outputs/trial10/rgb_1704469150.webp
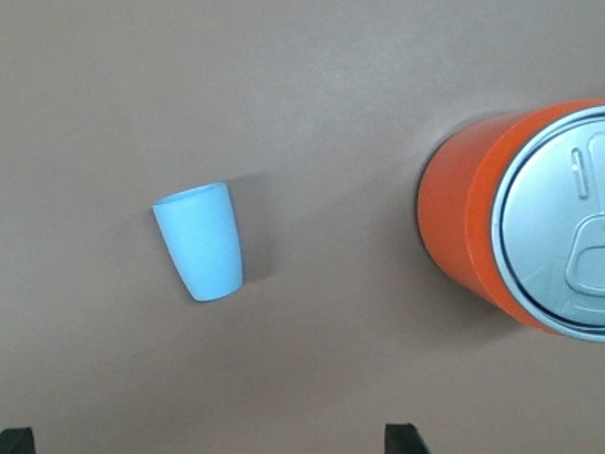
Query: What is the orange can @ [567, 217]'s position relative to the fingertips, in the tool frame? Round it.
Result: 0.23 m to the right; 0.03 m up; 0.25 m forward.
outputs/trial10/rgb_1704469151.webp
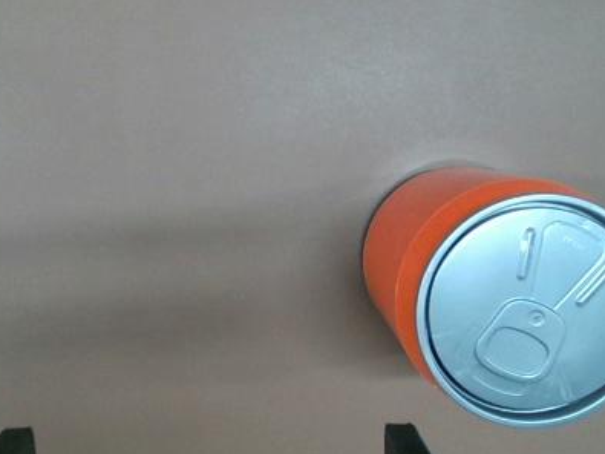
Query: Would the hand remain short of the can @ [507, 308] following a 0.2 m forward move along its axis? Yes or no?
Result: Yes.
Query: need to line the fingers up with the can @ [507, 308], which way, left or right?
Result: Right.
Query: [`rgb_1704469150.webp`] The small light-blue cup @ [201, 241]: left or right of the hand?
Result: Left.
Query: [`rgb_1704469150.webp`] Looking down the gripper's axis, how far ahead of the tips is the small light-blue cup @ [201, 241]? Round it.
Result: 0.40 m.
